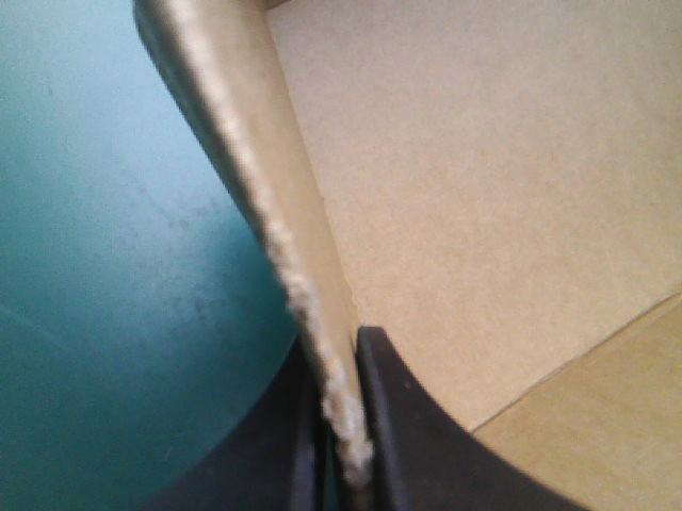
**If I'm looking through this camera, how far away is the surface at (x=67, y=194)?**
Maybe 26.2 centimetres.

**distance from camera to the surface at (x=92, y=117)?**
I'd say 27.2 centimetres.

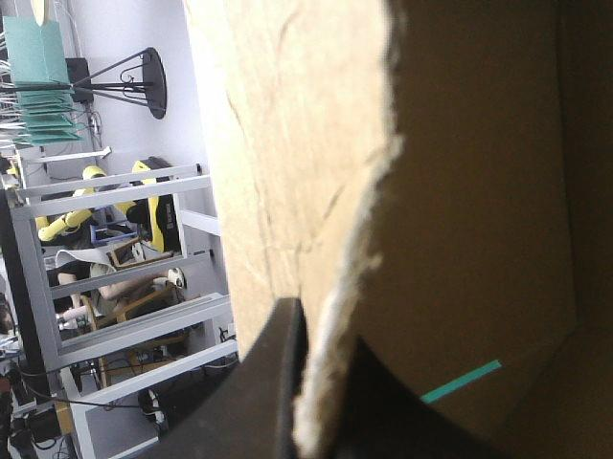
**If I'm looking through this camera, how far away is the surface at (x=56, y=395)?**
Maybe 164.4 centimetres.

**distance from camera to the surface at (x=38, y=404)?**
I'd say 160.7 centimetres.

